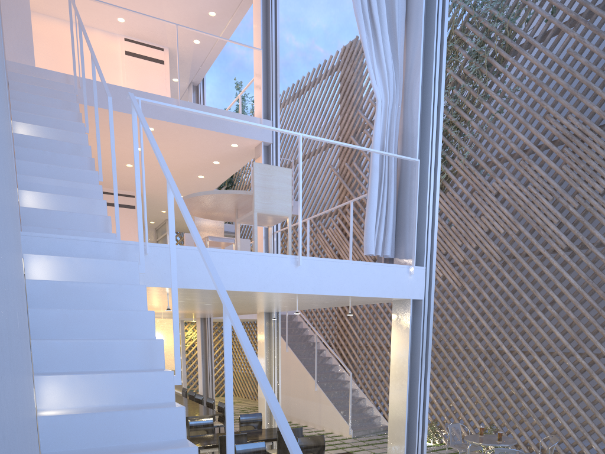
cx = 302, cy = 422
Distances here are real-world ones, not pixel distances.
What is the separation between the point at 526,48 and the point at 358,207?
2.04 m

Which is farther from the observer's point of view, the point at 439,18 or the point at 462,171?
the point at 462,171

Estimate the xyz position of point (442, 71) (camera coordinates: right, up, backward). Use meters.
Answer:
(0.68, 1.72, -2.38)

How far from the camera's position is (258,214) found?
2.22 metres

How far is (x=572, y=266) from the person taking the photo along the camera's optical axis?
3.55m

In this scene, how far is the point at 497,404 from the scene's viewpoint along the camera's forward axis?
13.9ft

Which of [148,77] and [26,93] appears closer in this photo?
[26,93]

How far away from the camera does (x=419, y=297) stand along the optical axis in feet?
8.33

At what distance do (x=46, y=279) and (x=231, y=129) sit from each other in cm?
278

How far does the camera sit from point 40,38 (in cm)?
418

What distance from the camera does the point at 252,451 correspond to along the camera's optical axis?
9.39ft

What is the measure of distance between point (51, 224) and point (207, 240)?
0.91 meters

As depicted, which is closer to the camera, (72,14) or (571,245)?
(571,245)

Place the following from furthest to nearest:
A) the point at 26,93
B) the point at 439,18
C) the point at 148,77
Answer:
the point at 148,77 → the point at 26,93 → the point at 439,18

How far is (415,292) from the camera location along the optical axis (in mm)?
2517

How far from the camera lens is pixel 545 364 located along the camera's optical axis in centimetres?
381

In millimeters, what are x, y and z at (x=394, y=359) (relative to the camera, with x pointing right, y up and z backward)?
(507, 348, -2664)

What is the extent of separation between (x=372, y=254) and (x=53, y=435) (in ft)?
6.03

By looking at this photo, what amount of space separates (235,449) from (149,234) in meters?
5.50

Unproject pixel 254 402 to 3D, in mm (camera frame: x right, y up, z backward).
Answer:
(-738, 315, -7543)

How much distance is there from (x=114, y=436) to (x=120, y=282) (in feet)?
2.37

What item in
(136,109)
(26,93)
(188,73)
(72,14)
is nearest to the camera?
(136,109)

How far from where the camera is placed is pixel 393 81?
7.86ft
